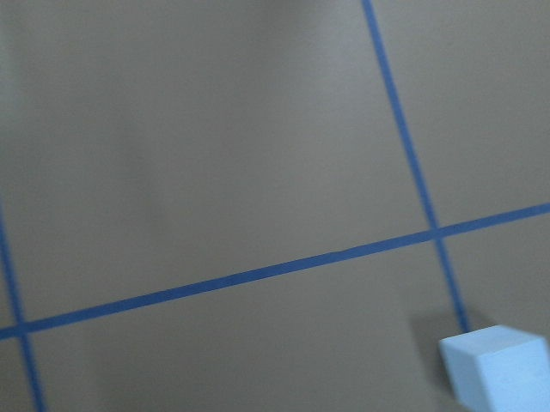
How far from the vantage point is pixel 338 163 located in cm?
38.4

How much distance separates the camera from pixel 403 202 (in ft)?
1.26

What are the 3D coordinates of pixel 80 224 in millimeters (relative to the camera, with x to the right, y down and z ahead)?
(-178, 15, 364)

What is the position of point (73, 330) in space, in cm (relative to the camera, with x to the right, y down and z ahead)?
(-18.1, 11.1, 35.7)

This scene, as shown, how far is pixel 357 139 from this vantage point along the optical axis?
0.39m

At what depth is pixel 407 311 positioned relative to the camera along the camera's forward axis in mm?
376

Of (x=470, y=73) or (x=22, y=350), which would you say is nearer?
(x=22, y=350)

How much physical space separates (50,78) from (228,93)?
0.17m

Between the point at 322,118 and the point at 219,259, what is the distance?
0.17 metres

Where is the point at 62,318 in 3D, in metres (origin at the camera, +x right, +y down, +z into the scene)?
(-0.190, 0.100, 0.357)

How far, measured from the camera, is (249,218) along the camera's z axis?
0.37 meters

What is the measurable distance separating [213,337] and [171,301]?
5.1 centimetres

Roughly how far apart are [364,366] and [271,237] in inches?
5.82

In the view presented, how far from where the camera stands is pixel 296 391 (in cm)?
36.4

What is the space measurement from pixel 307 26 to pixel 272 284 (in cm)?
25.5

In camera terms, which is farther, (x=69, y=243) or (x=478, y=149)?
(x=478, y=149)

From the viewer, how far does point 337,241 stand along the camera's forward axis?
377 millimetres

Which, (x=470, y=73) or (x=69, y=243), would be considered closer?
(x=69, y=243)

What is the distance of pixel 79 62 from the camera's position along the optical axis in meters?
0.38

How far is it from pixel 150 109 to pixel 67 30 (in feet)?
0.36

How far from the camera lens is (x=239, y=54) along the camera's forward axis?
0.39 metres
